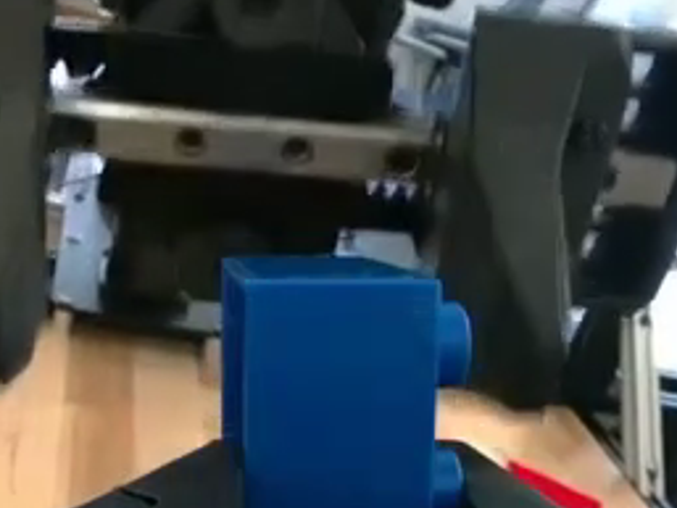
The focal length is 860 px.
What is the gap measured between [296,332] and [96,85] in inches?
3.90

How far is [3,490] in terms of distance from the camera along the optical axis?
1.317ft

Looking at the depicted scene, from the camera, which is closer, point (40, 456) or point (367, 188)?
point (367, 188)

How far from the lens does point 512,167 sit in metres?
0.14

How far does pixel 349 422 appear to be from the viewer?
0.08 m

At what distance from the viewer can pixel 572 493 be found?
1.878 ft

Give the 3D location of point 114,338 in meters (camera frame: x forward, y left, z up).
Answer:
(0.568, 0.154, -0.058)

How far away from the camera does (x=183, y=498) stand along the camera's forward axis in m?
0.08

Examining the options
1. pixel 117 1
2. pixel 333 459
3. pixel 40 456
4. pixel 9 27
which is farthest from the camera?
pixel 40 456

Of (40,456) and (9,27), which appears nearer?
(9,27)

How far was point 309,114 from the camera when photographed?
16.8 cm

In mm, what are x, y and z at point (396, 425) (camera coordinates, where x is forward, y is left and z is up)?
(84, -5, -17)

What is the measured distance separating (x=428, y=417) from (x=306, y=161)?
0.299 feet

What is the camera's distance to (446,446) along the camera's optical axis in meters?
0.10

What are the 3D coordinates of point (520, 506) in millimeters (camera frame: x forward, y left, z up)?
(85, -18, -25)

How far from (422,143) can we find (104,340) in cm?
43.8

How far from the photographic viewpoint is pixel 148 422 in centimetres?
49.7

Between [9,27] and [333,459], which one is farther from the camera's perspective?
[9,27]

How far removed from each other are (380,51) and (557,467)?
497 millimetres

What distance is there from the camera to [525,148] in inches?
5.54

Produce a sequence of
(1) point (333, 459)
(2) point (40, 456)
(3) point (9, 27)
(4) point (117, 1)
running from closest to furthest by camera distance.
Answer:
(1) point (333, 459) < (3) point (9, 27) < (4) point (117, 1) < (2) point (40, 456)

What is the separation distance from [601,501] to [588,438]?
0.08 meters

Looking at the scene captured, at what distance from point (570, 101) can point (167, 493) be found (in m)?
0.10
